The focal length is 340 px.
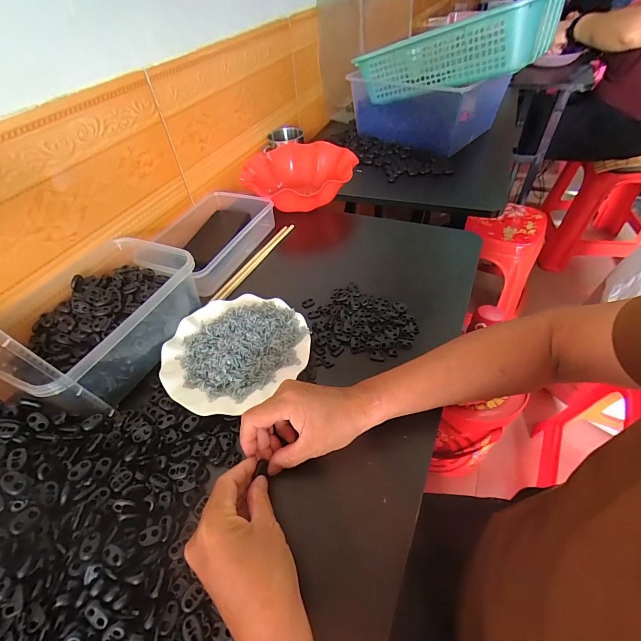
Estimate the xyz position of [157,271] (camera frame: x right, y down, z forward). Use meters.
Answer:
(-0.252, -0.073, 0.520)

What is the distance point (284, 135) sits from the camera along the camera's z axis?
810 mm

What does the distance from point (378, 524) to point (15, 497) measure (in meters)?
0.315

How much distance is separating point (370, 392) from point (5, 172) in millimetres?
468

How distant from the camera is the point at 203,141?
642 millimetres

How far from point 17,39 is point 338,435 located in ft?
2.060

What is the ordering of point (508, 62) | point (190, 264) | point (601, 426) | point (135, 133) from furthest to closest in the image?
point (601, 426) → point (508, 62) → point (135, 133) → point (190, 264)

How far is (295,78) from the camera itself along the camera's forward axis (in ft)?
2.864

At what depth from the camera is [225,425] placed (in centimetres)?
37.0

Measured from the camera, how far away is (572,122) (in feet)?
4.221

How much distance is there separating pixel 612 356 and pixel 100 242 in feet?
2.049

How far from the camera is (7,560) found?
9.57 inches

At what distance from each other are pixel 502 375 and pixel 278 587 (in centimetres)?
27.3

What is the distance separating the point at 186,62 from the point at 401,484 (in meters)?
0.703

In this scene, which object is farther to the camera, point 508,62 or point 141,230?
point 508,62

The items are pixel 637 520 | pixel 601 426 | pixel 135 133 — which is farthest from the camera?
pixel 601 426

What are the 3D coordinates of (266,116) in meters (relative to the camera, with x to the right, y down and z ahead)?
(-0.132, -0.491, 0.842)

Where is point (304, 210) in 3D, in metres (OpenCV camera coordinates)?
(-0.033, -0.214, 0.680)

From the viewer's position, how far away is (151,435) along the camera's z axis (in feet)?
1.131

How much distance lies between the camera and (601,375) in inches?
12.80

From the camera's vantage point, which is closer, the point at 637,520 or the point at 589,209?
the point at 637,520

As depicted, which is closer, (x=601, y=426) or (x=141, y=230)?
(x=141, y=230)

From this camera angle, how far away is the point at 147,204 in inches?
21.88
